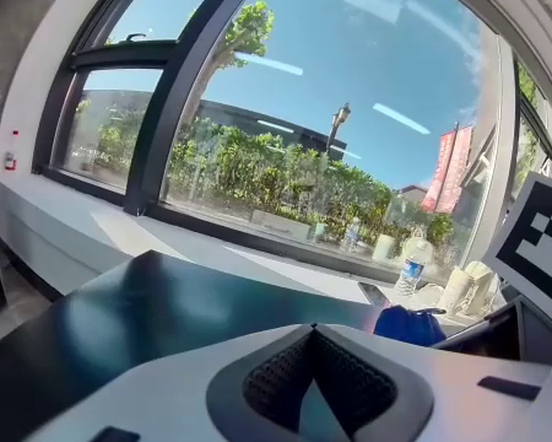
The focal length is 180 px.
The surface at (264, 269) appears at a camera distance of 555 mm.
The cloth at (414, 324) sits 135 mm from the camera.
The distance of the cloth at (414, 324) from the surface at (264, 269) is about 456 mm.
